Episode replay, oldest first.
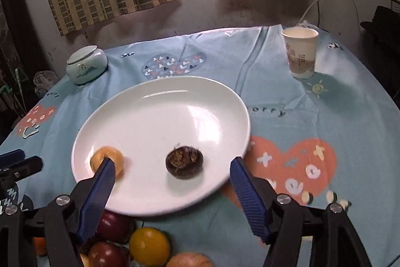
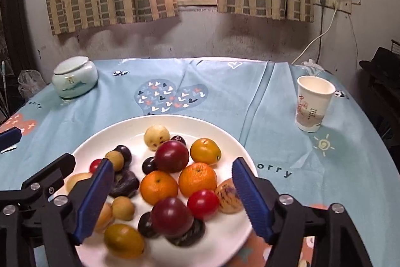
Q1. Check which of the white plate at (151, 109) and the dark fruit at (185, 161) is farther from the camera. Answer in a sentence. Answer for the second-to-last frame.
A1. Of the white plate at (151, 109) and the dark fruit at (185, 161), the one farther from the camera is the white plate.

